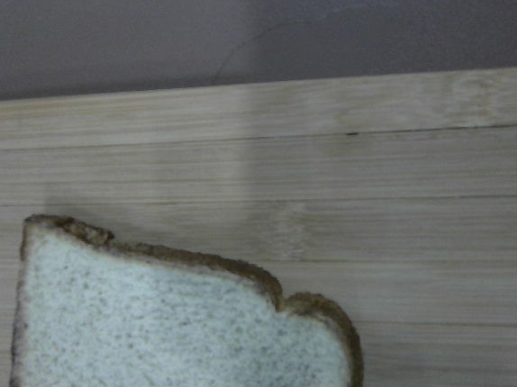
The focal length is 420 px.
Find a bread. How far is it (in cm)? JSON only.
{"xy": [139, 330], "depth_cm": 14.4}
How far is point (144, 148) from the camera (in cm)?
15.7
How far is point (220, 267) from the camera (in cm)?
14.4
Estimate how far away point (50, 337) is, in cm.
14.9
